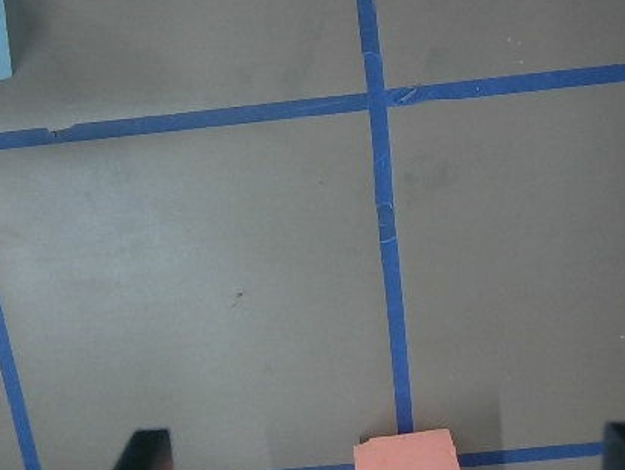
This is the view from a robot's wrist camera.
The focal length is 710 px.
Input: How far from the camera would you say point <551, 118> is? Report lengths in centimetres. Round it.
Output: 39 cm.
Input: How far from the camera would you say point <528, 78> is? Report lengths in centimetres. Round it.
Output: 39 cm.
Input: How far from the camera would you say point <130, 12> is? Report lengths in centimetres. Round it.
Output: 39 cm.
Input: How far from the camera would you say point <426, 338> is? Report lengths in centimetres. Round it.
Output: 44 cm.
